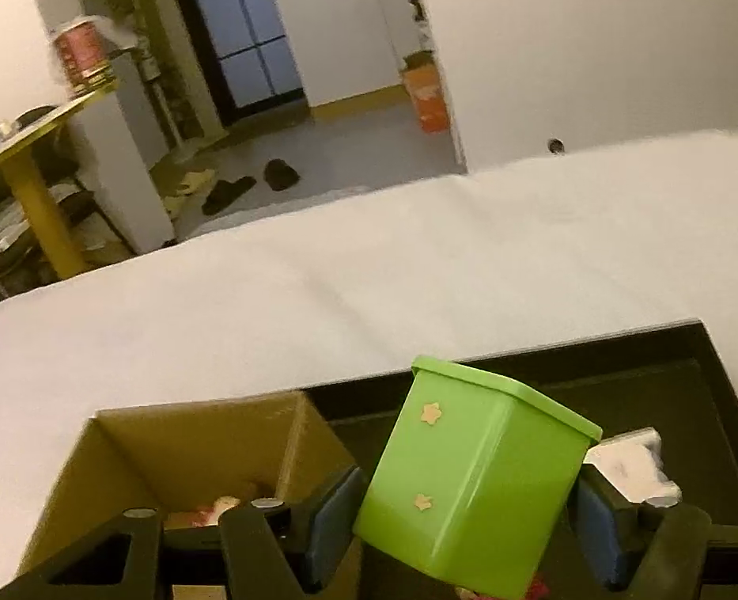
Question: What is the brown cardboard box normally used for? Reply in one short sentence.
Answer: It is normally used for storing or shipping things.

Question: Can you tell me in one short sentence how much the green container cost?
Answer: I can't tell its price from what I see.

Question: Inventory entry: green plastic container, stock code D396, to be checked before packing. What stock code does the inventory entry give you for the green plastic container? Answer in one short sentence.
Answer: The stock code is D396.

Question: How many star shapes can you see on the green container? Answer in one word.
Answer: Two

Question: Compute the depth of the spot near x=636, y=465 in camera coordinates. Answer in cm. Roughly is fine.
Answer: 23cm.

Question: Find how much deeper the open brown cardboard box near x=134, y=469 is than the shallow black tray near x=727, y=398 in this image. Answer in cm. Roughly is fine.
Answer: 6cm.

